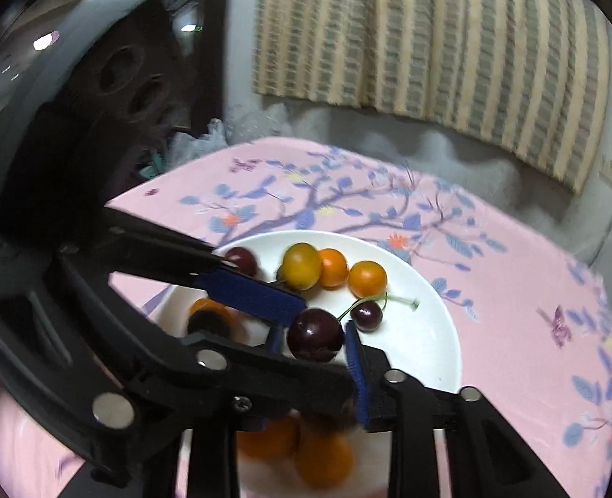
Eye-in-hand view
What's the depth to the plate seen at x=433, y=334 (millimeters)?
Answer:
193 mm
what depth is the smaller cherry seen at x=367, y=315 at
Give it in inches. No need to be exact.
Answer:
8 in
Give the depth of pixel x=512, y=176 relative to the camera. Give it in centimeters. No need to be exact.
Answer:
63 cm
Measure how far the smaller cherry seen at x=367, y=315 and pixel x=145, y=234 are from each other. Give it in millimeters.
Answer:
176 mm
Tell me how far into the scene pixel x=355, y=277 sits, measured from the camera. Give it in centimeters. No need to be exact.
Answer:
24 cm
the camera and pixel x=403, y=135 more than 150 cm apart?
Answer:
no
